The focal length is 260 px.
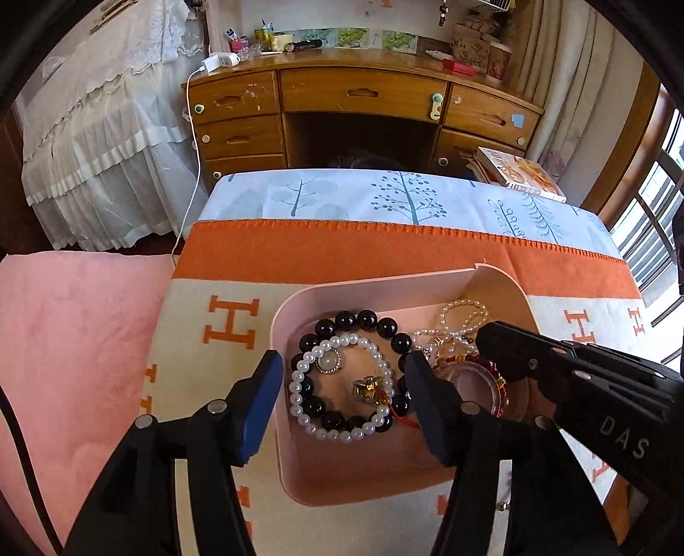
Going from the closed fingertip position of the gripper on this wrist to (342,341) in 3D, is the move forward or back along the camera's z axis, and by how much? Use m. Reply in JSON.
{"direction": "forward", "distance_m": 0.048}

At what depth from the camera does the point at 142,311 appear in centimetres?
34.0

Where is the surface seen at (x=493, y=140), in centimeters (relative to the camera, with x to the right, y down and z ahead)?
(50.4, -49.6, 65.6)

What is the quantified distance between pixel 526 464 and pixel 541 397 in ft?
0.391

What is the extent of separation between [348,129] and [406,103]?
14.41 inches

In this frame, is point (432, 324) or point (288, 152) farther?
point (288, 152)

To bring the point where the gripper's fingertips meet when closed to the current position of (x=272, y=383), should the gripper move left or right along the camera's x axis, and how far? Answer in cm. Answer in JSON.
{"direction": "left", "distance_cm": 2.7}

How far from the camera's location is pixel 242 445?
2.45 inches

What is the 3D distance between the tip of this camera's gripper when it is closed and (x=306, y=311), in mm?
54

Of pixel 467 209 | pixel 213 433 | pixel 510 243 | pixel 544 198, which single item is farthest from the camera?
pixel 544 198

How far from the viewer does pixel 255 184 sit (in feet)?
0.969

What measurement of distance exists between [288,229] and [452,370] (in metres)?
0.191

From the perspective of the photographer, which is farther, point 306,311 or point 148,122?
point 148,122

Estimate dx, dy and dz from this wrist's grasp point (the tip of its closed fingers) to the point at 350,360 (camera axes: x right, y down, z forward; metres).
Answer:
(0.007, 0.015, 0.051)

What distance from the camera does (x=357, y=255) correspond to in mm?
233

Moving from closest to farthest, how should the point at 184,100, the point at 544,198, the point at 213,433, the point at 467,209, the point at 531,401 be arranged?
the point at 213,433, the point at 531,401, the point at 467,209, the point at 544,198, the point at 184,100

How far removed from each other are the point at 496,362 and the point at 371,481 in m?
0.107

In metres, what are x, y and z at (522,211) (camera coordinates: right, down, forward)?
(0.247, -0.107, 0.284)

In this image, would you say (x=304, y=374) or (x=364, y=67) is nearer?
(x=304, y=374)

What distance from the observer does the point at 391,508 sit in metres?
0.127

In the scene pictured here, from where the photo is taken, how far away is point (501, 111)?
557 millimetres

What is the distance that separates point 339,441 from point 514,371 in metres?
0.115

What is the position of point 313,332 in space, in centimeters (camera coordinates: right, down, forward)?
(-1.9, 3.0, 18.5)

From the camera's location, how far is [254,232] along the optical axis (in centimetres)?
24.8

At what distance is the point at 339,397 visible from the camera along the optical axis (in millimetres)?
167

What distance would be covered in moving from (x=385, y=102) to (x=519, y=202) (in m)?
0.554

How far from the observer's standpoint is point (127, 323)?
1.070ft
